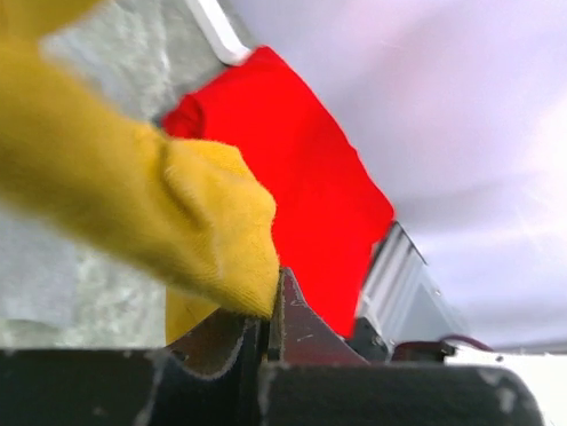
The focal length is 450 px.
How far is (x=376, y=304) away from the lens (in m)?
0.609

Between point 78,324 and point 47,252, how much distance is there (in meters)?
0.060

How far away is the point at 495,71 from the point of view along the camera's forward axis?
0.509 metres

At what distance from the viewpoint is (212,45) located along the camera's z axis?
1.748 ft

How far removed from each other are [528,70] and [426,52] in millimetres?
114

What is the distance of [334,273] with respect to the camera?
50.3 cm

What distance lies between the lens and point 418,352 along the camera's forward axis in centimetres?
43.9

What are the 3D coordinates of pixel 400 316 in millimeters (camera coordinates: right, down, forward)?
(169, 149, 638)

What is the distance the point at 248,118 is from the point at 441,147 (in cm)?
28.0

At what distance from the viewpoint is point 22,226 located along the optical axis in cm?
33.4

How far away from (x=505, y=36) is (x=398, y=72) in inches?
4.97

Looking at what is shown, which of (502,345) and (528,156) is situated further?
(502,345)

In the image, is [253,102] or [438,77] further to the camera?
[438,77]

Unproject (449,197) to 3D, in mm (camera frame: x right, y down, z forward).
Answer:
(237, -22, 633)

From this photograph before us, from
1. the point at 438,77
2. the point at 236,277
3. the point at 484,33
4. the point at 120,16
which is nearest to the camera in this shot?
the point at 236,277

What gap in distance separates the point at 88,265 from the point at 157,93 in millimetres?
193

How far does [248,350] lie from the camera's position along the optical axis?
8.0cm

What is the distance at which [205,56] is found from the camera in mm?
524

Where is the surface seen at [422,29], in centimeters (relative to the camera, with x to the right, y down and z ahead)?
(16.2, -21.4, 52.0)

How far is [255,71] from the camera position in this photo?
49.1 cm

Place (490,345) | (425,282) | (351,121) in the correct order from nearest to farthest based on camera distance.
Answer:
(351,121)
(425,282)
(490,345)

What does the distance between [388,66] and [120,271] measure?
400 millimetres

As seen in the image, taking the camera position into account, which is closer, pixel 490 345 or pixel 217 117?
pixel 217 117
